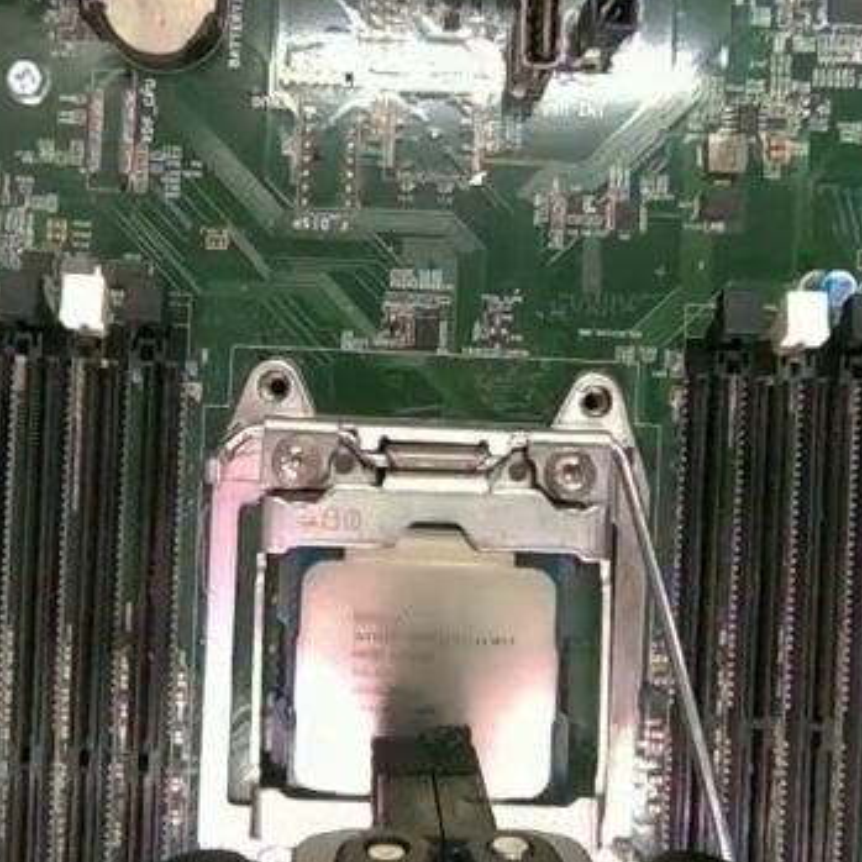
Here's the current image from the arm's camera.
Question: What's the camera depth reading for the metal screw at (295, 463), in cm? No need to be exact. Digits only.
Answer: 17

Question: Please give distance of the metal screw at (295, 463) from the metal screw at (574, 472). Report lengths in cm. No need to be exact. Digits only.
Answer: 5

